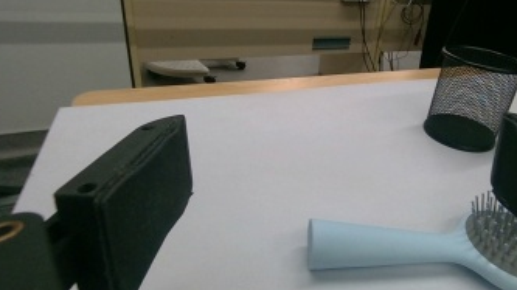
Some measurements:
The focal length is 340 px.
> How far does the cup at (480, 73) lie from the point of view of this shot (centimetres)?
33.9 centimetres
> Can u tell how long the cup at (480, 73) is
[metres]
0.123 metres
